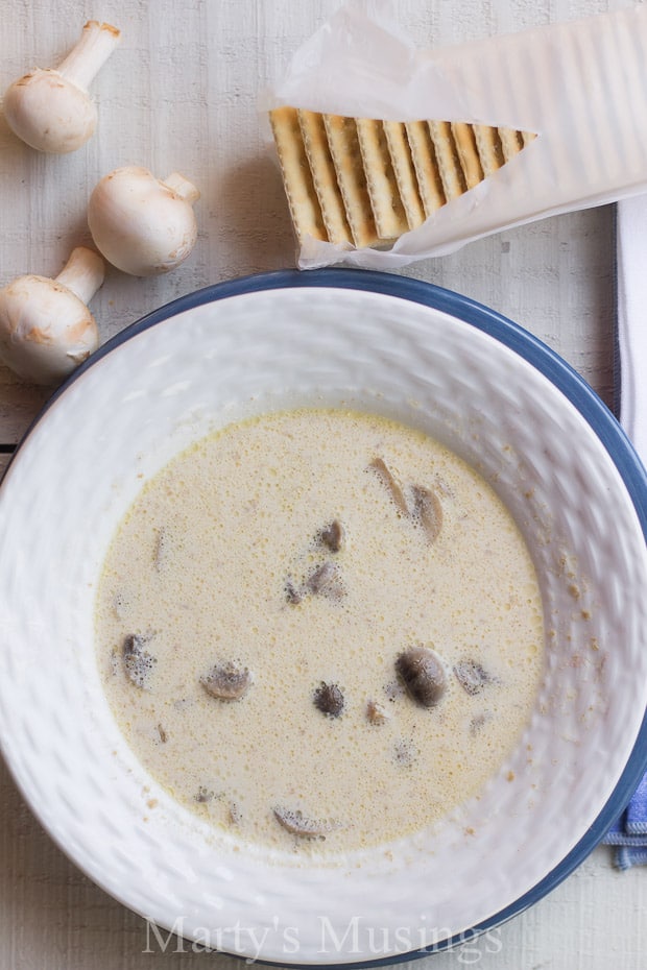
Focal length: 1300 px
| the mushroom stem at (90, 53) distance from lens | 49.8 cm |
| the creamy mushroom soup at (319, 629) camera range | 48.6 cm |
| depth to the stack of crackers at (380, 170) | 47.9 cm |
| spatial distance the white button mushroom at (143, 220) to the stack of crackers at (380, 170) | 8.9 cm |
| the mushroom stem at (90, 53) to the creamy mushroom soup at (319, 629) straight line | 23.6 cm |
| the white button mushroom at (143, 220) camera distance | 47.7 cm |
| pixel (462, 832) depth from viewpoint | 48.2 cm |
